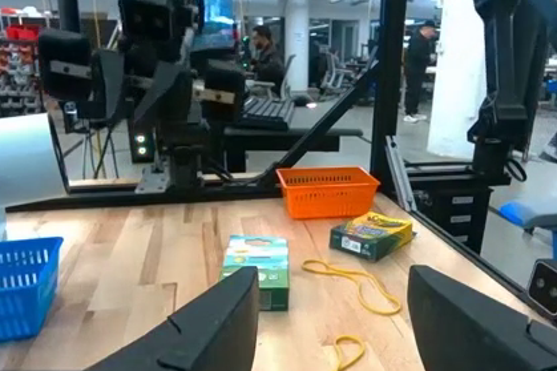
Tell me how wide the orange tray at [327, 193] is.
149 millimeters
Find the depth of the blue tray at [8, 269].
452 millimeters
